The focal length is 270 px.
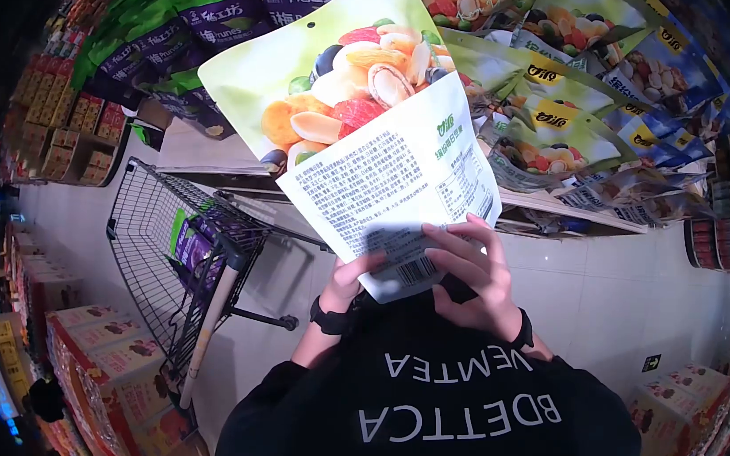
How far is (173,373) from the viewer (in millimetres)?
530

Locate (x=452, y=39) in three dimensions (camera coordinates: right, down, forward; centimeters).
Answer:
(11.7, -25.9, 29.2)

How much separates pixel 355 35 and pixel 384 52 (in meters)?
0.030

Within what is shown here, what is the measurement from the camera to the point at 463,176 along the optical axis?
26.1 centimetres

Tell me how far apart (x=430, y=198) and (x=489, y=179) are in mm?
107

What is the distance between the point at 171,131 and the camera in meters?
0.699

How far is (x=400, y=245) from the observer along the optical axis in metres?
0.272

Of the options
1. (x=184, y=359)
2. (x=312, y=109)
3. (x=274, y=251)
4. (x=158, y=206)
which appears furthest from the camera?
(x=274, y=251)

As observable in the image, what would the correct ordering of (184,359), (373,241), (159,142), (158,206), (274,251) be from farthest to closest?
(274,251) → (158,206) → (159,142) → (184,359) → (373,241)

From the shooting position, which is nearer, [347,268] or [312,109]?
[312,109]

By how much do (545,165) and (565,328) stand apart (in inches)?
56.67

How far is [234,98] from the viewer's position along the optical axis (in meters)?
0.184

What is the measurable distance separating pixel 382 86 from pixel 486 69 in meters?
0.236

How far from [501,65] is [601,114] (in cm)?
22.6

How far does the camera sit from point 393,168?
0.742 feet

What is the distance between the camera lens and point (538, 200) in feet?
1.873

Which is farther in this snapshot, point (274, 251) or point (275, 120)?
point (274, 251)

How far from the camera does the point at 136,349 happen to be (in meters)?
1.173

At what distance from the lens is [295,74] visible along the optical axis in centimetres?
19.1

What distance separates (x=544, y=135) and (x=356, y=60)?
29.8cm

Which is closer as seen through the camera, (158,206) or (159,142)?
(159,142)

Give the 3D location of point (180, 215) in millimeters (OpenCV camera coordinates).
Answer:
(-652, -48, 796)

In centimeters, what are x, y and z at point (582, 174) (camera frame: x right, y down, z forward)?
(41.3, -10.6, 38.8)
